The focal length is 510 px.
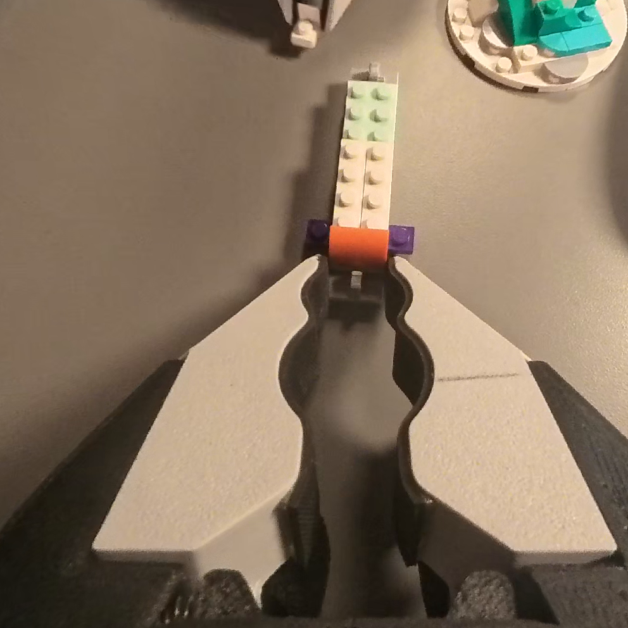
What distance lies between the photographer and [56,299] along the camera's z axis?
0.158m

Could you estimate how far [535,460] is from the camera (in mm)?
73

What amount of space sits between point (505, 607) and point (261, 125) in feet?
0.508

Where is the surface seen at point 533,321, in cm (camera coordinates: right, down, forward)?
(6.6, 0.2, 14.7)

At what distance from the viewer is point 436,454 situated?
7.6cm

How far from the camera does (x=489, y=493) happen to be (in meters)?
0.069

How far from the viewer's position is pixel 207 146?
0.558ft

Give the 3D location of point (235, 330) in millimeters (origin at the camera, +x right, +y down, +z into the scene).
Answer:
(-15, 3, 106)

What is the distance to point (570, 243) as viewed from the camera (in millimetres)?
153

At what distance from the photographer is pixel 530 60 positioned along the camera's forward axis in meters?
0.165

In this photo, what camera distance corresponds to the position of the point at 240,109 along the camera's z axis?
174mm

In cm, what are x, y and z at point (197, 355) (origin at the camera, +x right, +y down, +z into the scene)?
(-2.2, 0.8, 10.0)

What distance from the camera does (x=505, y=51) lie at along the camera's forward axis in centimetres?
16.9
